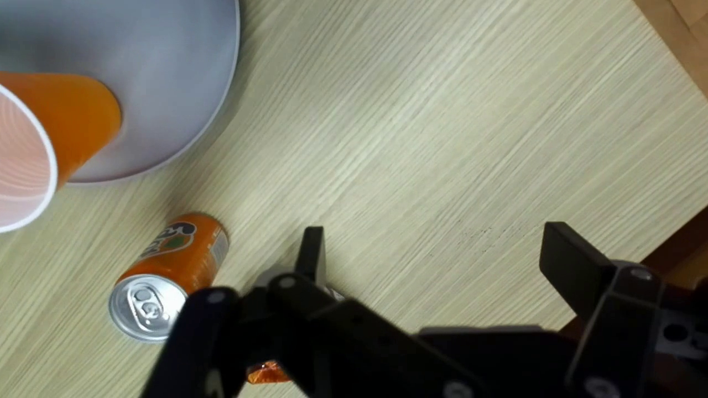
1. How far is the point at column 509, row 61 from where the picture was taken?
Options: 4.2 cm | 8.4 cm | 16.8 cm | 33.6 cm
33.6 cm
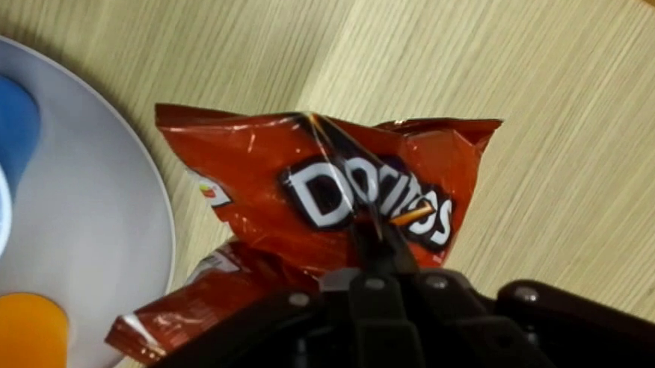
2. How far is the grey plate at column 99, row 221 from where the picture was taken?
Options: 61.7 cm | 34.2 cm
34.2 cm
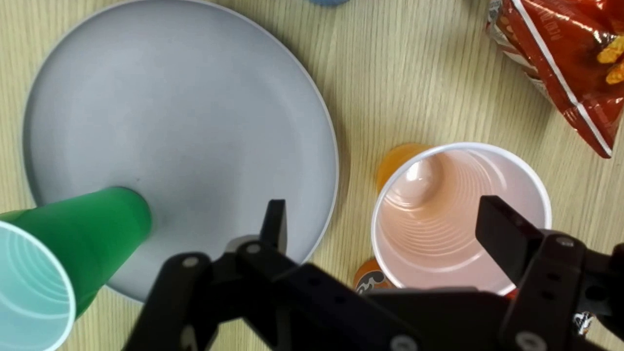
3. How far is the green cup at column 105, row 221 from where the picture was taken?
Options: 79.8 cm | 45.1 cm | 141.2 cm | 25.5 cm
25.5 cm
